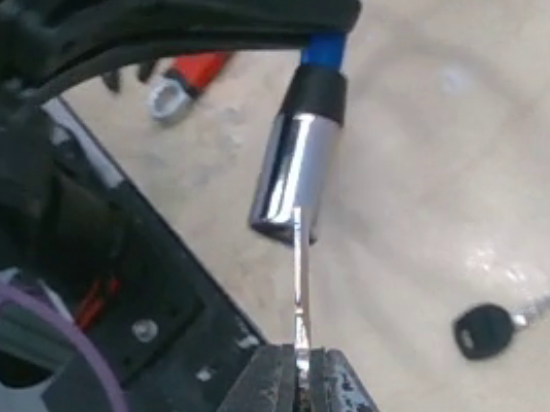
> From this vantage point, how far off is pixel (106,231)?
55.6 cm.
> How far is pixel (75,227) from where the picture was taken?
Somewhere near 53.6 cm.
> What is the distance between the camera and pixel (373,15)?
Its depth is about 56.0 cm.
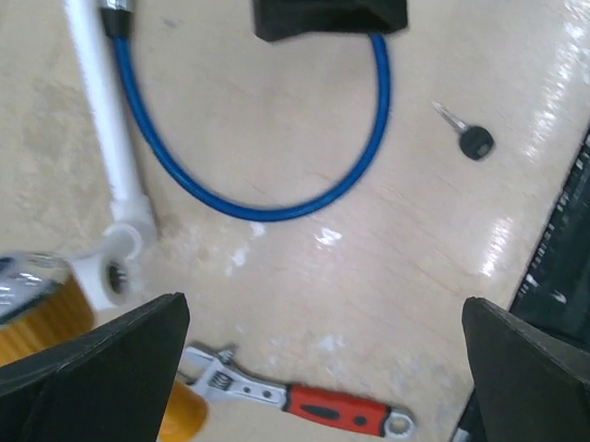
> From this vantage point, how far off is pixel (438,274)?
41.8 cm.
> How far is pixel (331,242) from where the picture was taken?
Somewhere near 43.2 cm.
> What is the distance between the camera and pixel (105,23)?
Its depth is about 41.0 cm.
